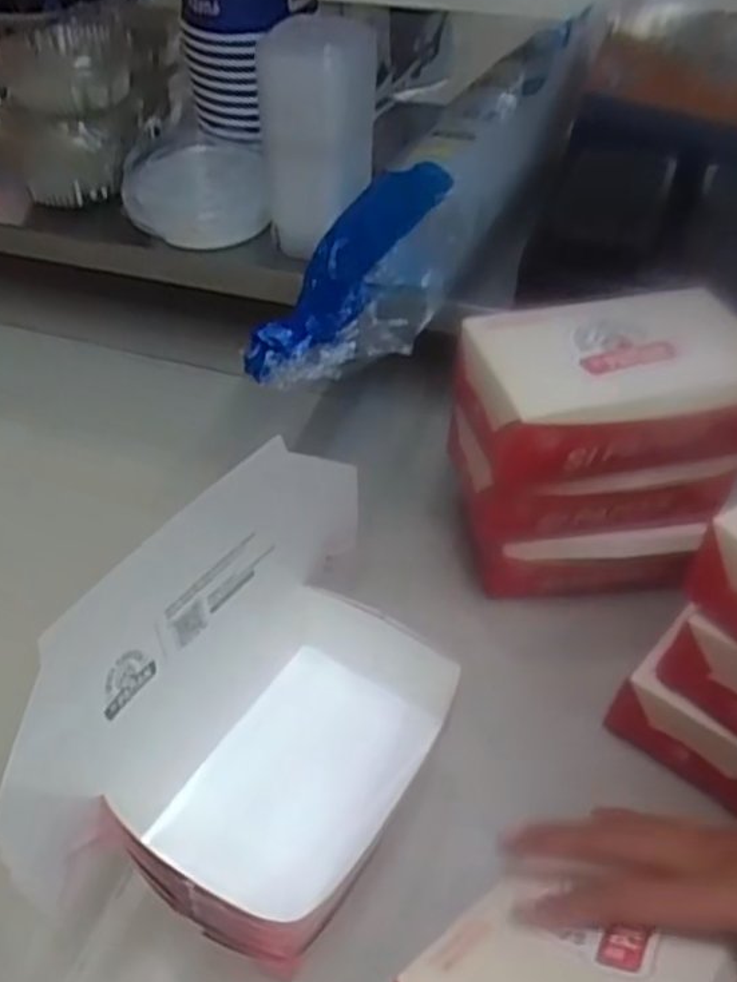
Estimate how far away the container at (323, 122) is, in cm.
68.1
